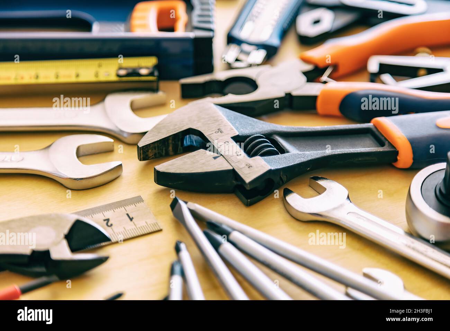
Let's figure out how wide the metal ruler @ (123, 218) is. Answer: About 1.9 cm across.
What size is the flathead screwdriver tip @ (219, 227) along its longest edge? Answer: 1.2 cm end to end.
